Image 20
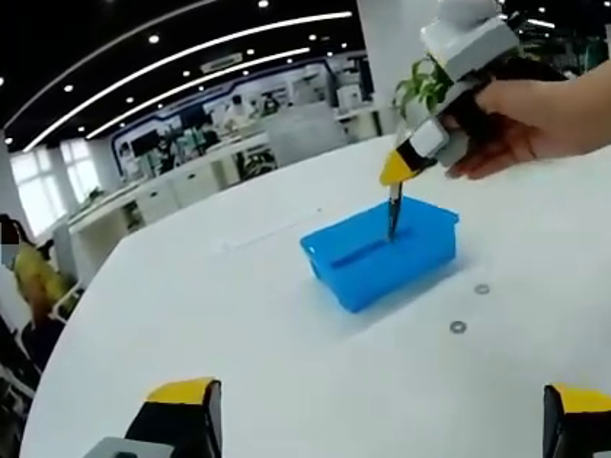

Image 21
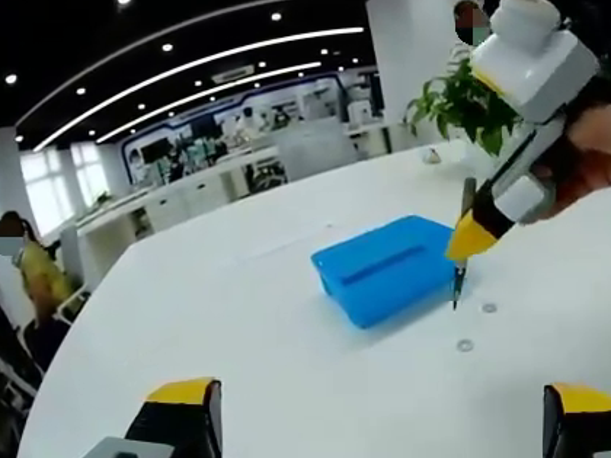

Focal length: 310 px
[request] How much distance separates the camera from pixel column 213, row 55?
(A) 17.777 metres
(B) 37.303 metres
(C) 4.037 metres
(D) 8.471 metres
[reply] C
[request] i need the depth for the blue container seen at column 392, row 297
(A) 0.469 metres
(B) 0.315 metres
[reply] B
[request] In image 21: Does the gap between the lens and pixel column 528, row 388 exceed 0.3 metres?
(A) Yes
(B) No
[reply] B
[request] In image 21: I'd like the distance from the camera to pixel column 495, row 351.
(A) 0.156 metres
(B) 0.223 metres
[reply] B
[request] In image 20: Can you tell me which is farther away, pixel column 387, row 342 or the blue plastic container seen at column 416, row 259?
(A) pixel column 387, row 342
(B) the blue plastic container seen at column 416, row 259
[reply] B
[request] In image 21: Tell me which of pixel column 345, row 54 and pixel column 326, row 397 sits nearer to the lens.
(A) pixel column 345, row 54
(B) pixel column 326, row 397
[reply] B
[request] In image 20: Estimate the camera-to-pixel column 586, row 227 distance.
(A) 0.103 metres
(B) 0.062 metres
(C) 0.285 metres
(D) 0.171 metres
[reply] C
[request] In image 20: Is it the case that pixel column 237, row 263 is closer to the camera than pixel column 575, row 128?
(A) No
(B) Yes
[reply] A
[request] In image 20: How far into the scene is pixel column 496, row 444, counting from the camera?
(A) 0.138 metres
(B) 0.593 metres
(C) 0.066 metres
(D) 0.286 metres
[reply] A
